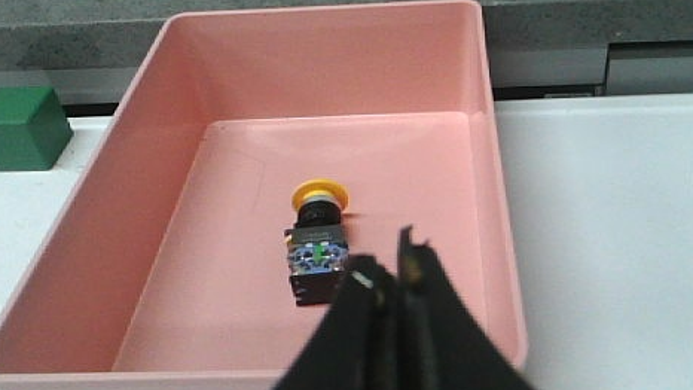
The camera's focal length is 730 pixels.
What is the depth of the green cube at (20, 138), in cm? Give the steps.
Physical size ≈ 6.6 cm
Edges: (20, 87), (20, 170)
Size in the image = 170 - 87 = 83 px
Depth = focal length · physical size / size in the image = 730 · 6.6 / 83 = 58.0 cm
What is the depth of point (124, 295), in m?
0.444
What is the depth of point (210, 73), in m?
0.581
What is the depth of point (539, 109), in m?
0.593
